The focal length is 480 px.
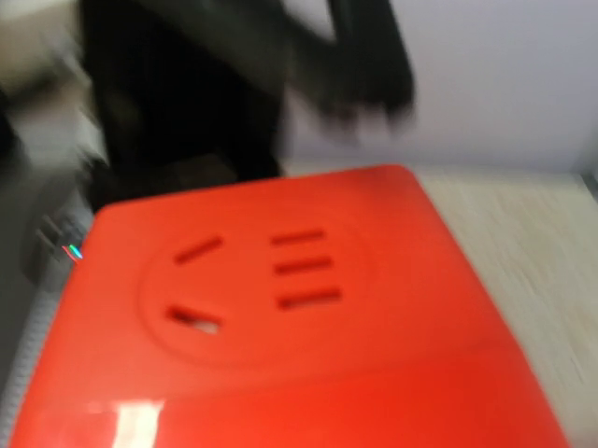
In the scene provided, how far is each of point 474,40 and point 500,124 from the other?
0.17 metres

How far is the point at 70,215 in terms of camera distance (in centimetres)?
61.6

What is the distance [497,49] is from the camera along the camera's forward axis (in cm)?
64.7

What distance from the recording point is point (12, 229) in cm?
58.9

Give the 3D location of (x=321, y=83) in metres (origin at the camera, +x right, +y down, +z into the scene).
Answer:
(0.004, -0.019, 0.064)

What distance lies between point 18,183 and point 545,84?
833mm

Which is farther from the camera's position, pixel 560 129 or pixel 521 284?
pixel 560 129

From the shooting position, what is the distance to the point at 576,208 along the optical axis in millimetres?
731

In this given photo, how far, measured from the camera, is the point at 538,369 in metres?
0.50

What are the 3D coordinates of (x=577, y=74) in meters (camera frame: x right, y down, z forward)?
(0.454, -0.241, 0.678)

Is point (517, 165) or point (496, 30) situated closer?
point (496, 30)

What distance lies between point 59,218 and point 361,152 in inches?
18.62

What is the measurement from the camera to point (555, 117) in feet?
2.41

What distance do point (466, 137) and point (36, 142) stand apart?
71.0 cm

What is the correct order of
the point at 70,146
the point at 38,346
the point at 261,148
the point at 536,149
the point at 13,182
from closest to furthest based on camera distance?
1. the point at 261,148
2. the point at 38,346
3. the point at 13,182
4. the point at 70,146
5. the point at 536,149

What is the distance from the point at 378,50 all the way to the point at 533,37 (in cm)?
70.8

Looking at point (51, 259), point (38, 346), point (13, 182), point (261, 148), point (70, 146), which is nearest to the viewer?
point (261, 148)

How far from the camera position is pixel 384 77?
65 mm

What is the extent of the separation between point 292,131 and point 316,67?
2.249ft

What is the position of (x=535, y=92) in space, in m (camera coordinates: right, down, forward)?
(0.388, -0.211, 0.703)

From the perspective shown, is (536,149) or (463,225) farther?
(536,149)

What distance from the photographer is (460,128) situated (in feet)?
2.45

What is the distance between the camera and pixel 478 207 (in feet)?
2.31
